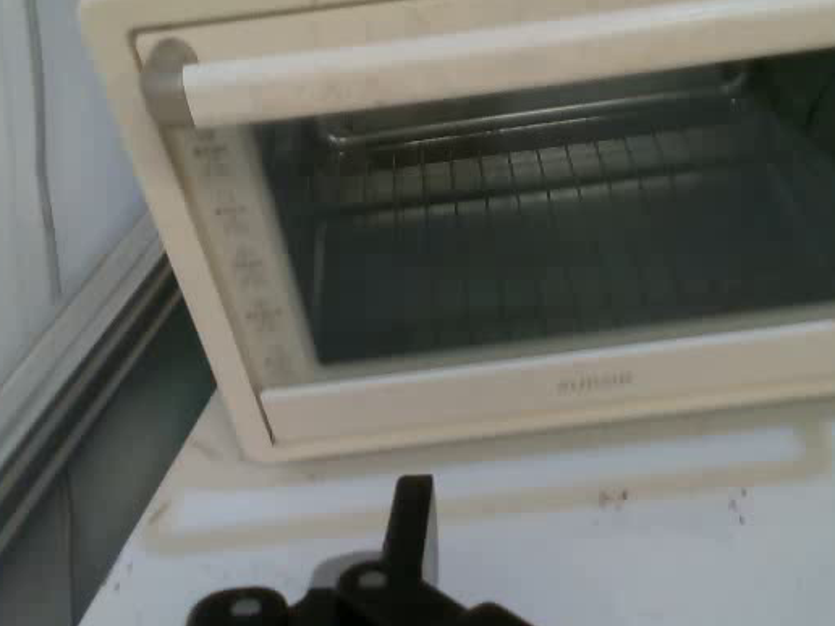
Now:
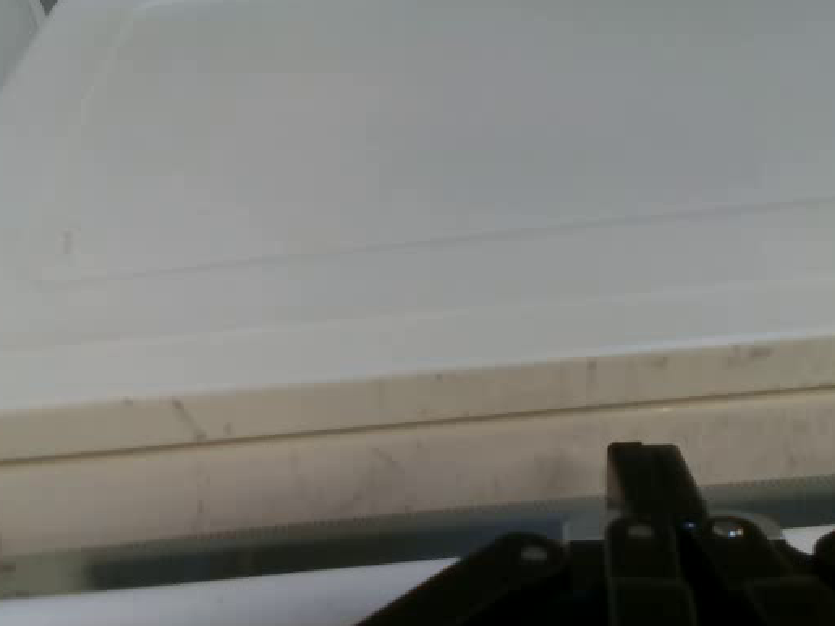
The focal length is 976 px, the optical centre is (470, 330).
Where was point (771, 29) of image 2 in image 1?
out of view
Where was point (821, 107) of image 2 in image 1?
out of view
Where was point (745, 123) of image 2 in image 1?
out of view
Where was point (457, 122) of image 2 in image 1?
out of view
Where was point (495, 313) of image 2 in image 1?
out of view
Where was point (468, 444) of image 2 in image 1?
[466, 5]
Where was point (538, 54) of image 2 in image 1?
out of view
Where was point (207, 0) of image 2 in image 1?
out of view
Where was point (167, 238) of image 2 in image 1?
out of view
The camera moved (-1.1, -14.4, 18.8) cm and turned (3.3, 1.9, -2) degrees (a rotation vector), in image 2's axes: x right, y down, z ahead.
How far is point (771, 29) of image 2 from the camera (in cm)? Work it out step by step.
Match in image 1: out of view, so can't triangulate
Estimated depth ≈ 37.6 cm
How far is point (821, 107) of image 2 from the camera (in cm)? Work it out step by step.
Match in image 1: out of view, so can't triangulate
Estimated depth ≈ 32.2 cm
